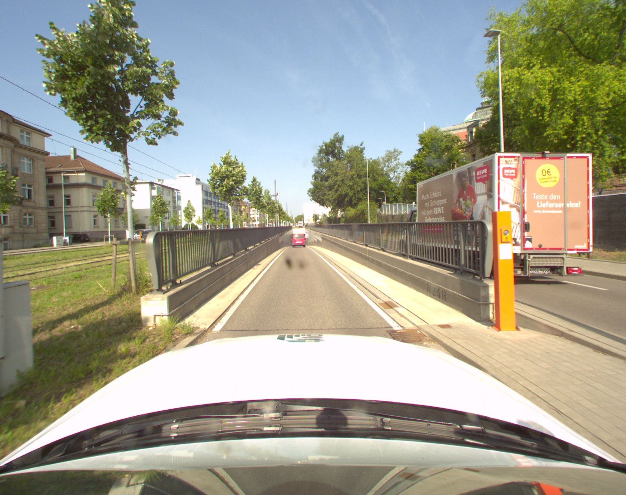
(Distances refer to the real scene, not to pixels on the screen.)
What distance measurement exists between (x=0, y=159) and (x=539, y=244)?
164 ft

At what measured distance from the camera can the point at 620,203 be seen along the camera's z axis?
1055 cm

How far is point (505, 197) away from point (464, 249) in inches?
74.3

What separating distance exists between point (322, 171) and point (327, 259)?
62050 mm

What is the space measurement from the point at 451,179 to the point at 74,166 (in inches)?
2433

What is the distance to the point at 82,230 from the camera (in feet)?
151

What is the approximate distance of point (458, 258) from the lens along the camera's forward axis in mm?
5549

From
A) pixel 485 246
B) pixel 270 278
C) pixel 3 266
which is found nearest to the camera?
pixel 3 266

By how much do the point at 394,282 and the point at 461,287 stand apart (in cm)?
292

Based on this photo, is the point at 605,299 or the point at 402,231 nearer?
the point at 605,299

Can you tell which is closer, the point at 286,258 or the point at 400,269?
the point at 400,269

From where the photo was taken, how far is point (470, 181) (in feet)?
24.0

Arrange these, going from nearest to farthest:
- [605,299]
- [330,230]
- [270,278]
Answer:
[605,299] < [270,278] < [330,230]

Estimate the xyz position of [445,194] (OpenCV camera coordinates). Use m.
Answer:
(3.94, -1.58, 8.50)

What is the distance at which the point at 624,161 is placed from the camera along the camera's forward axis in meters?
21.5

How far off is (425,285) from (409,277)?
2.63ft

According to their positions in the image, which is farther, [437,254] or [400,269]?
[400,269]

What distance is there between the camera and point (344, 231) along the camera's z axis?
18082 millimetres

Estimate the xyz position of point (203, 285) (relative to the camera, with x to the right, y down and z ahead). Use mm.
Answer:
(-2367, 793, 5976)

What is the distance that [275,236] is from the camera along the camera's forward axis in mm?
27803

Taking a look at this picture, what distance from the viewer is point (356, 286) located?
7.68 metres

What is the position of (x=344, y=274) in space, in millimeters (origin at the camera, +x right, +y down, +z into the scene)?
(1066, 905, 9736)

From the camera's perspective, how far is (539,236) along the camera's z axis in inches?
244
